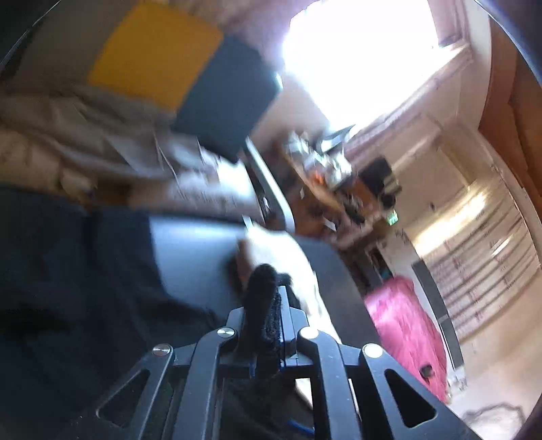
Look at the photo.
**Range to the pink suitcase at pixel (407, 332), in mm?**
Roughly 970mm.

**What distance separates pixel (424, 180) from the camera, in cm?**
Roughly 235.4cm.

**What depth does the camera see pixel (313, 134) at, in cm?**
Roughly 142.9cm.

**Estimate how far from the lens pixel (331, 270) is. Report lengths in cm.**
Roughly 70.5cm.

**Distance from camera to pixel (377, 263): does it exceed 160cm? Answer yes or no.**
Yes.

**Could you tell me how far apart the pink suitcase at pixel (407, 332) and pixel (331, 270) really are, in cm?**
Roughly 84.3cm.

